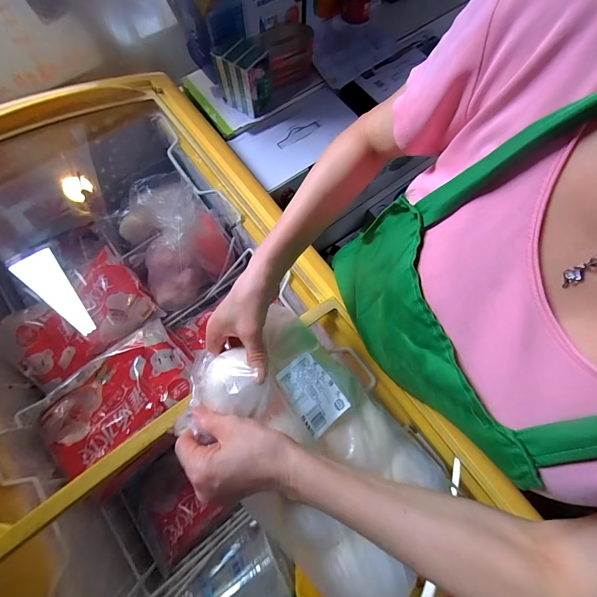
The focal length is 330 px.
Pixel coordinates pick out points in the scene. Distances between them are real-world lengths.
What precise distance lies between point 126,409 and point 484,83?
633 mm

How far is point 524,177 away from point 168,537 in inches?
29.26

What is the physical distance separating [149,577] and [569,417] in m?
0.694

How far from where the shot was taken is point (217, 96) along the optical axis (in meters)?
0.689

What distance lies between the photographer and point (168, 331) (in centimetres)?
66.3

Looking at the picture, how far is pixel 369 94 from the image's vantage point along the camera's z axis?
74.3cm

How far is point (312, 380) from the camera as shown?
384mm

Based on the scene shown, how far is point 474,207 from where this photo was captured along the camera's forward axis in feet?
0.688

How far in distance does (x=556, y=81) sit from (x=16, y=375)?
0.776 metres

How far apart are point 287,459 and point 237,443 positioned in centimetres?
4.6

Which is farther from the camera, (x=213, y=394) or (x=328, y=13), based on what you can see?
(x=328, y=13)

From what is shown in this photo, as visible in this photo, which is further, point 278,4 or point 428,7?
point 428,7

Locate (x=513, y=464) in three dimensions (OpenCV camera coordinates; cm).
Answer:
(13.7, 10.4, 22.3)

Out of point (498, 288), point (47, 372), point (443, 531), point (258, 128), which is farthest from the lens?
point (258, 128)

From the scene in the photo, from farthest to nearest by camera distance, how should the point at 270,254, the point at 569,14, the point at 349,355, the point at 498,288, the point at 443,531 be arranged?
the point at 349,355
the point at 270,254
the point at 443,531
the point at 498,288
the point at 569,14

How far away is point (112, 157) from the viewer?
30.68 inches

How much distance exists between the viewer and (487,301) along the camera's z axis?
0.706 feet

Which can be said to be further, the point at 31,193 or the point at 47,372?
the point at 31,193

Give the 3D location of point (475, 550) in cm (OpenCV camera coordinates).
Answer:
(13.1, 18.4, 26.5)

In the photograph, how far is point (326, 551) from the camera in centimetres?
36.2

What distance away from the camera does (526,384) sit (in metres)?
0.206

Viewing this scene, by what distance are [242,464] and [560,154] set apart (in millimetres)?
315

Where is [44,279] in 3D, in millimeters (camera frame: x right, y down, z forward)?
(-1083, -92, 1409)
